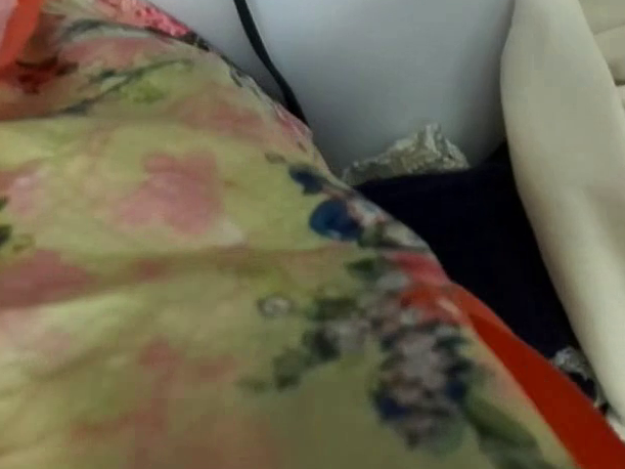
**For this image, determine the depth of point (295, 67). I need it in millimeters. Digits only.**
407

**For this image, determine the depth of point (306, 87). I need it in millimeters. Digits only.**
414

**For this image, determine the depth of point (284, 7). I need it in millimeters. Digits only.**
386

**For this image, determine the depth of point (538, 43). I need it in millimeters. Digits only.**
353

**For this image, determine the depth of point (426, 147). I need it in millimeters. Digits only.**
428

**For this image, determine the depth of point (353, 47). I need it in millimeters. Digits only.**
397

